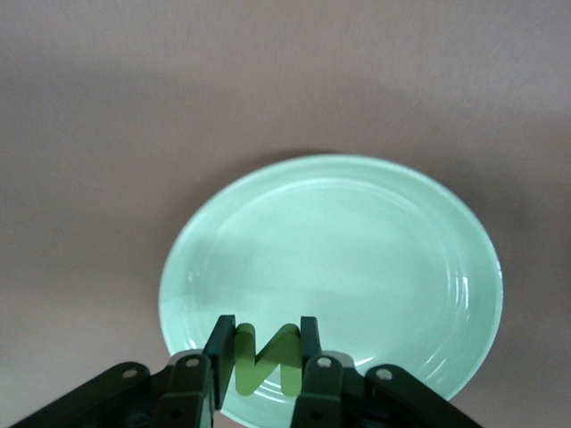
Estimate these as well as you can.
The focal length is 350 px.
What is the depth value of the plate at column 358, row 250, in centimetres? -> 20.8 centimetres
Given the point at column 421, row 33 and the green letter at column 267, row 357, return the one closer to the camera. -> The green letter at column 267, row 357
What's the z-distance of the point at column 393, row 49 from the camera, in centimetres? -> 17.3 centimetres
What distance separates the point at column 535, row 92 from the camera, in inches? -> 7.1 inches
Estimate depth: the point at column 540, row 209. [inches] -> 8.0 inches
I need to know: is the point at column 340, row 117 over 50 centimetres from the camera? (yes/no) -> No
